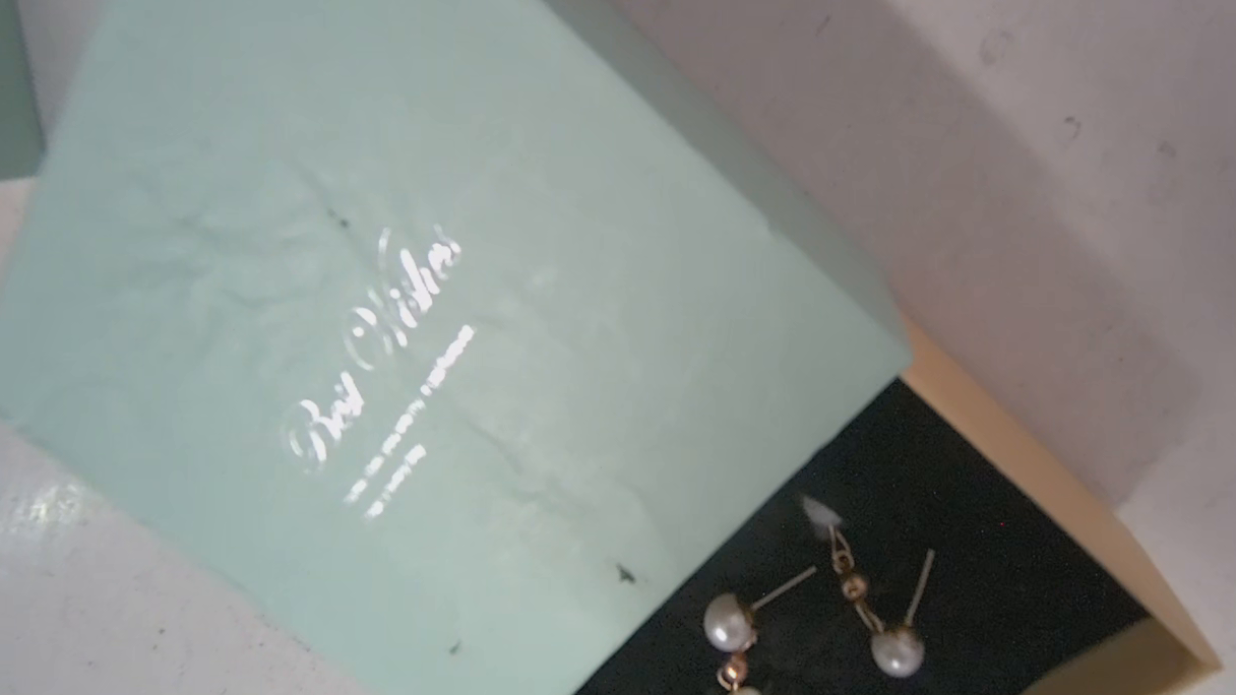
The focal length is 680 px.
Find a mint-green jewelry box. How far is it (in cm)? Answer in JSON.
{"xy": [428, 317], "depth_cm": 8.5}
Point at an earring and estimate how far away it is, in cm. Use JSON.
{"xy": [726, 618], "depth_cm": 12.5}
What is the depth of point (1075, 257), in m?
0.108
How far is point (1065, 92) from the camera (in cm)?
10.1
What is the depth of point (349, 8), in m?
0.075
